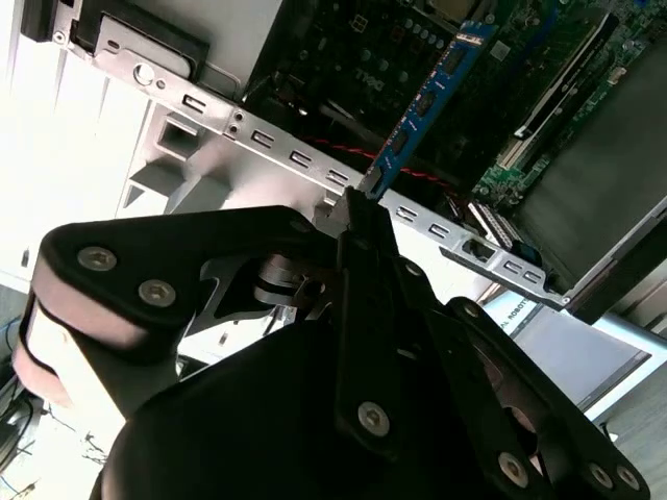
Pixel (217, 410) sits six centimetres from the camera.
Seen from the camera, pixel (613, 117) lies at a depth of thirty-three centimetres.
The straight-line distance between pixel (454, 327) and pixel (613, 117) is thirty-three centimetres.
The scene depth at pixel (565, 317) is forty-four centimetres.
When pixel (274, 118) and pixel (50, 463) are compared by distance to the camera, the closer is pixel (274, 118).
Relative to the camera, pixel (42, 430) sits at a depth of one hundred seventy-seven centimetres.
The distance from the camera to pixel (454, 327) is ten centimetres.
The segment joining pixel (217, 410) and pixel (565, 317) has a length of forty-seven centimetres.
